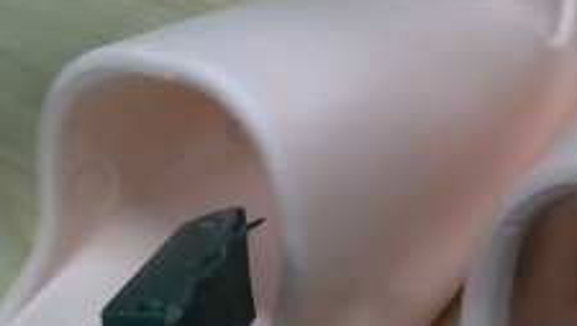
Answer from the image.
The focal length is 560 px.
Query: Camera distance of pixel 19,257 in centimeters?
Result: 20.4
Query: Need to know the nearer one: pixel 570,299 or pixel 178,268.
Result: pixel 178,268
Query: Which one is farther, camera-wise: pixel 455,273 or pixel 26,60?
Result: pixel 26,60
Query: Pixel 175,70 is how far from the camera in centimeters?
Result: 10.9
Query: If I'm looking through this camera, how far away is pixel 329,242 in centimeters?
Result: 10.3
